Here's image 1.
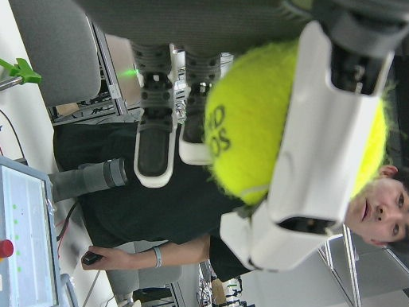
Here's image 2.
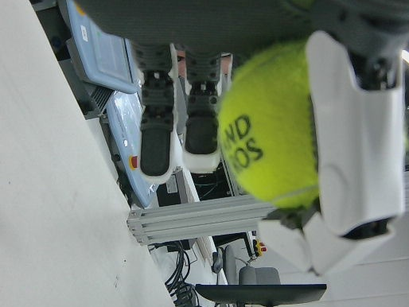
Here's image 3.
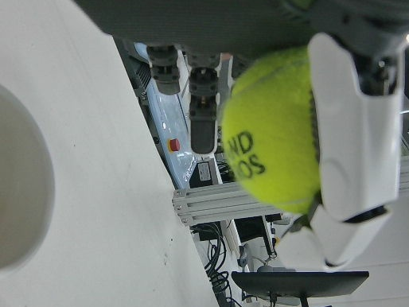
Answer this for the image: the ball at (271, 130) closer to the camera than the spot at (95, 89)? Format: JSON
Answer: {"value": true}
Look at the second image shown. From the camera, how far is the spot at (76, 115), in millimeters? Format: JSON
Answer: {"value_mm": 501}
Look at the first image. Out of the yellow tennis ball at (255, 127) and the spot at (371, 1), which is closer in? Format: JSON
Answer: {"value": "spot at (371, 1)"}
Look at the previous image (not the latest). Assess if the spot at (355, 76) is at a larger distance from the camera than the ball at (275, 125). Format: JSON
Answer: {"value": false}
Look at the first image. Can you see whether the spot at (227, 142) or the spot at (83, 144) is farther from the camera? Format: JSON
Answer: {"value": "spot at (83, 144)"}
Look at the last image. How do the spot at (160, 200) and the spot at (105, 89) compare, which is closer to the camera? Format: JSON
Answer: {"value": "spot at (105, 89)"}
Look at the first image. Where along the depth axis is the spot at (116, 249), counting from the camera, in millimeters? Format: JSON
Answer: {"value_mm": 988}
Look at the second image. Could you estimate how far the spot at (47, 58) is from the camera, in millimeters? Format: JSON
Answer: {"value_mm": 446}
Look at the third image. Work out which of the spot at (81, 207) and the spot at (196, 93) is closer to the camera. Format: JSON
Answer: {"value": "spot at (196, 93)"}
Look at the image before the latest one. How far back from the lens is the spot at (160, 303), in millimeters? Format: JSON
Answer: {"value_mm": 715}
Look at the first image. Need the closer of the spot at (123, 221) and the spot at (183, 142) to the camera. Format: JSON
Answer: {"value": "spot at (183, 142)"}
